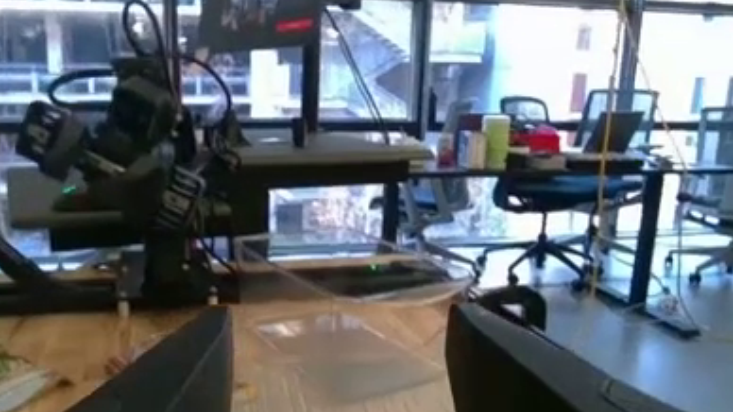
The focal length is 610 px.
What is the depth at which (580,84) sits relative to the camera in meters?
4.089

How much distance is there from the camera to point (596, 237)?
3788 millimetres

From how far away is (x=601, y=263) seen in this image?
3.764m

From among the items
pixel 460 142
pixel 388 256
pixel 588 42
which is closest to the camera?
pixel 388 256

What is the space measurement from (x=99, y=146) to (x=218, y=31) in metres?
0.937

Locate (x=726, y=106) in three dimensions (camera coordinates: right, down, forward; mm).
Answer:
(2300, -637, 4320)

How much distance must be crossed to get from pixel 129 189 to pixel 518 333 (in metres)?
0.504

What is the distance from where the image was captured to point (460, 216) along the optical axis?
158.05 inches

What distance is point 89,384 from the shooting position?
20.68 inches

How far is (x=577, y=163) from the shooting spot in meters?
2.818

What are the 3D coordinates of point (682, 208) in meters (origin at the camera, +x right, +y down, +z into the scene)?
(1.767, 0.021, 3.735)

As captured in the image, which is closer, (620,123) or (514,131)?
(514,131)

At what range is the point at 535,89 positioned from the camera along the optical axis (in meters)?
3.995

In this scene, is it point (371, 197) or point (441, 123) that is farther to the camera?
point (441, 123)

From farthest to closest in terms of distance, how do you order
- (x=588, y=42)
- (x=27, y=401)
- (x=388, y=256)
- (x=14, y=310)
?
1. (x=588, y=42)
2. (x=388, y=256)
3. (x=14, y=310)
4. (x=27, y=401)

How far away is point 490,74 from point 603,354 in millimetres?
1812

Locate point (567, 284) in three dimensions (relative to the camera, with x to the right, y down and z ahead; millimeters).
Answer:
(1168, 468, 3805)

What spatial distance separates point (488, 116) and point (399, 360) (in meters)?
2.163

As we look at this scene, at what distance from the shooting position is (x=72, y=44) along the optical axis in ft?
10.588

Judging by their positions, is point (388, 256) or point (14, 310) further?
point (388, 256)

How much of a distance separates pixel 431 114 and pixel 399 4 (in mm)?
669

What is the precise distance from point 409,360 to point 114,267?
44.8 cm

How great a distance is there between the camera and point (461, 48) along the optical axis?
12.517 ft
